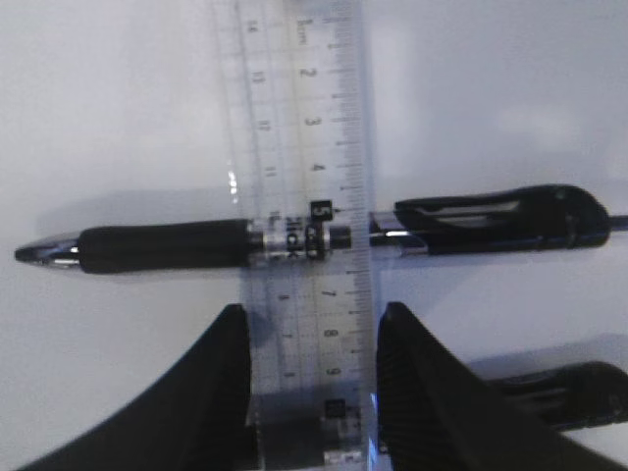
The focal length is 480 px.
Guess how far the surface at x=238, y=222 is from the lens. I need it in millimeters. 114 millimeters.
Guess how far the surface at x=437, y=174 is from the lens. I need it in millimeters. 120 millimeters.
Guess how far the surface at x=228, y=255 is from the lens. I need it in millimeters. 113 millimeters.
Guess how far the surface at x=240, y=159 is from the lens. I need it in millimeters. 115 millimeters.
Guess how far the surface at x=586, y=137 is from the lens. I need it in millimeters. 119 millimeters.
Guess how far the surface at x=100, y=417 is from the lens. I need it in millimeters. 130 millimeters.
